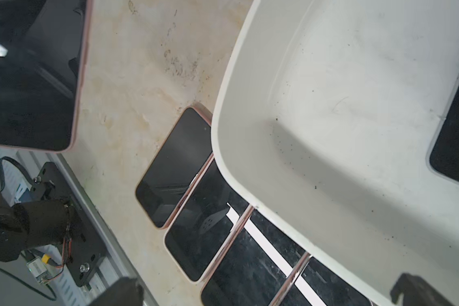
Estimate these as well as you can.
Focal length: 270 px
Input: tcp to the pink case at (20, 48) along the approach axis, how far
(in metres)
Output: 0.132
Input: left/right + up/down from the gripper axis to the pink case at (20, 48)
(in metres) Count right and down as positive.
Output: -0.180, -0.044
